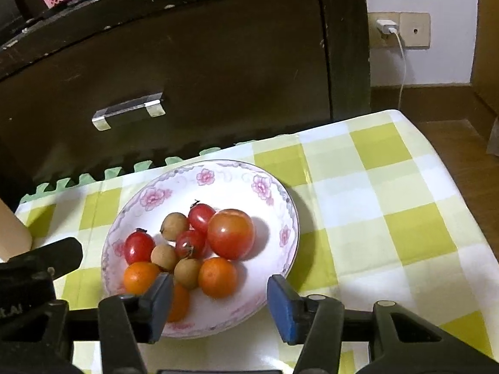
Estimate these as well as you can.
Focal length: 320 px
**If a line-scan sensor read this frame column by column starting from the right edge, which would it capture first, the metal drawer handle or the large red tomato located at [232, 227]?
A. the metal drawer handle
B. the large red tomato**
B.

**If a hand at the photo's centre reaches for the brown round fruit located at [174, 223], does it go left or right?
A. left
B. right**
A.

**To wedge a folded napkin into the gap between the metal drawer handle and the large red tomato located at [232, 227], which side of the large red tomato located at [232, 227] should it go against, from the camera's view: right or left?
A. right
B. left**
B.

**Reading the picture upward from its lower edge, which comes last, the brown round fruit located at [174, 223] or the metal drawer handle?
A. the brown round fruit
B. the metal drawer handle**
B.

**Which side border of the image, left or right, has more space between it and the wall socket?
A. left
B. right**
A.

**In an unmirrored copy of the camera image, which side of the brown round fruit located at [174, 223] would the wall socket appear on: left or right?
A. left
B. right**
B.

